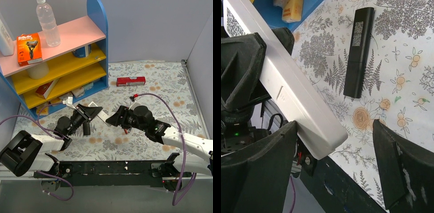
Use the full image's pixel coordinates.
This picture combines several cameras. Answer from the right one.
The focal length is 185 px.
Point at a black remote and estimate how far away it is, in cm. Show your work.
Location: (358, 51)
Opposite edges: (352, 97), (365, 7)
Apparent span = √((365 - 352)² + (97 - 7)²) = 91 px
Real span ≈ 15.1 cm
Distance from the camera = focal length · real span / apparent span = 185 · 15.1 / 91 = 30.7 cm
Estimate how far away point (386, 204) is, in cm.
11.3
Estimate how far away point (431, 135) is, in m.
0.231
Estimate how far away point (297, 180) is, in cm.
51.0
